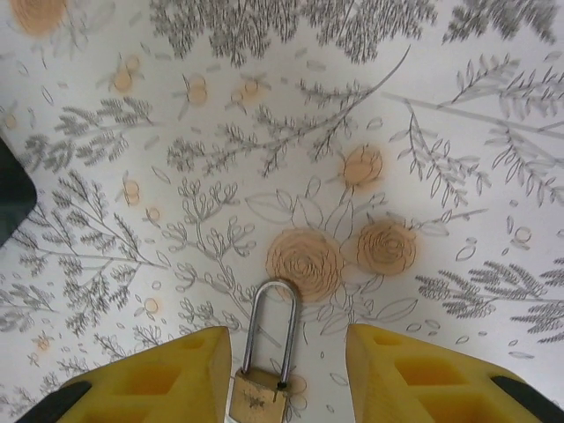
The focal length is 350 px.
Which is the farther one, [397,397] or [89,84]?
[89,84]

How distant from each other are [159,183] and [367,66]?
123mm

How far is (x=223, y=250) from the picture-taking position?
185mm

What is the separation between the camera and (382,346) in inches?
2.99

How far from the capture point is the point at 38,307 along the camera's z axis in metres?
0.23

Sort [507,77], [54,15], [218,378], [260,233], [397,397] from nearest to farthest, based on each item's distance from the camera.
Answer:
[397,397]
[218,378]
[507,77]
[260,233]
[54,15]

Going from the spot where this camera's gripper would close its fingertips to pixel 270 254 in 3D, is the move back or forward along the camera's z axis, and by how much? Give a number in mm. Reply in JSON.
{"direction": "forward", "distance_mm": 84}

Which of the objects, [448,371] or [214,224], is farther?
[214,224]

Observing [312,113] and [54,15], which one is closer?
[312,113]

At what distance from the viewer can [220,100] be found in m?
0.17

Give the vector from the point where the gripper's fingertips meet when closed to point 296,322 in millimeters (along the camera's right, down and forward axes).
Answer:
(5, 22, 85)

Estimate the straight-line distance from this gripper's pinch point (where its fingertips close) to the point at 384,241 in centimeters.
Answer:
8.4

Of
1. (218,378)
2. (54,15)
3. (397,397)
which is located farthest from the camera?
(54,15)

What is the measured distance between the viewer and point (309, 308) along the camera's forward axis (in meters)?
0.17

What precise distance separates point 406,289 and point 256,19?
0.483 ft

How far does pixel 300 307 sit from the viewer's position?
0.579 ft

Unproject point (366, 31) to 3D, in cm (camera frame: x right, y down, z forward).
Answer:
(3.6, -8.0, 15.2)

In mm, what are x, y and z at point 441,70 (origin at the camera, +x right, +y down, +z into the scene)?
(67, -60, 146)

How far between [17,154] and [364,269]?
0.740 ft

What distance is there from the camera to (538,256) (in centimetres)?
14.4

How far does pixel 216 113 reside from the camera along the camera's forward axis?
177mm

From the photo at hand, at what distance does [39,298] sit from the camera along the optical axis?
8.94 inches

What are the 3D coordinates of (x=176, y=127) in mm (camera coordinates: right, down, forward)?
(-58, -45, 184)

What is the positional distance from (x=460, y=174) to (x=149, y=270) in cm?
17.1

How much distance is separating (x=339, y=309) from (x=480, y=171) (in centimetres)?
9.0

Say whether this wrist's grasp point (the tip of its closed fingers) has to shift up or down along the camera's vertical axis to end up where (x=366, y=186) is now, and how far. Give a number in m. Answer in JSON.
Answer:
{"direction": "up", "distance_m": 0.047}

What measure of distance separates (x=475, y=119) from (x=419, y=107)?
2.3cm
